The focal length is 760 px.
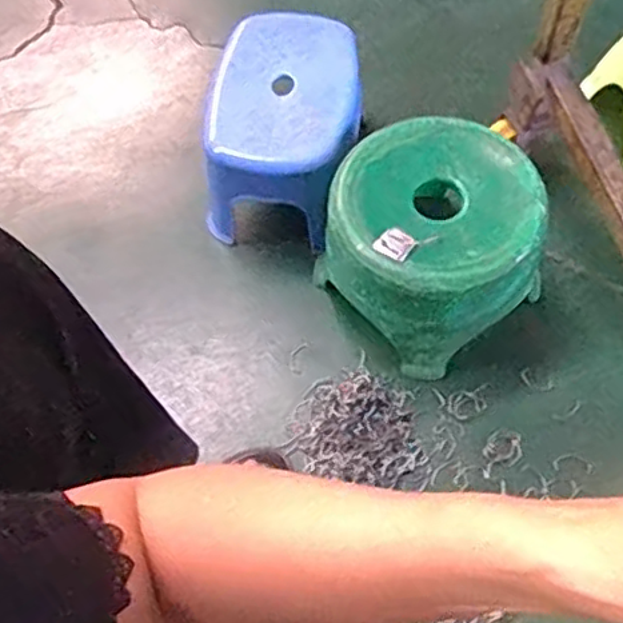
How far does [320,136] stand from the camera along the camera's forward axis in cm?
82.0

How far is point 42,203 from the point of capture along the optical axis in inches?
37.34

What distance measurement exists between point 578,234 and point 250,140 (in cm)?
40.9

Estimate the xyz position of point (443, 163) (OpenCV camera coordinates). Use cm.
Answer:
(13.4, -15.0, 76.9)

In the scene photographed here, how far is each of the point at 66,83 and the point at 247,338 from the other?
492 mm

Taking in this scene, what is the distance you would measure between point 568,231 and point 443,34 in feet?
1.225

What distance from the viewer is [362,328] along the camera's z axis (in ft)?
2.756

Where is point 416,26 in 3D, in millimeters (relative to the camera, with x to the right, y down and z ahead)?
(155, -419, 1112)

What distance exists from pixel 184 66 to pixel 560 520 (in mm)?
983

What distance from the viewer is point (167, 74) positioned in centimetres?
107.3

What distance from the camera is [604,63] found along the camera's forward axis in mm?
989

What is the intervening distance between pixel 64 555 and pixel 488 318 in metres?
0.554

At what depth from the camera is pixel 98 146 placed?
3.287ft

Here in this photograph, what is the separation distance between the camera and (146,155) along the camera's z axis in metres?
1.001

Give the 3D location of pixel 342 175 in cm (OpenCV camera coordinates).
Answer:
(3.1, -13.8, 76.9)

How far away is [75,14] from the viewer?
113.1 cm

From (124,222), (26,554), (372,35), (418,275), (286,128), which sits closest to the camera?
(26,554)

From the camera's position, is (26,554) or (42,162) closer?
(26,554)

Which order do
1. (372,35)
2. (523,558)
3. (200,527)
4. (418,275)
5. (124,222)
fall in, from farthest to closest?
(372,35) → (124,222) → (418,275) → (200,527) → (523,558)

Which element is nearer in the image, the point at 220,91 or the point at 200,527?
the point at 200,527

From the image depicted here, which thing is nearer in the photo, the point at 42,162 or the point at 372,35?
the point at 42,162

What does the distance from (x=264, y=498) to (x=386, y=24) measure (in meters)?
0.966

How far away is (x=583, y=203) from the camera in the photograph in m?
0.931
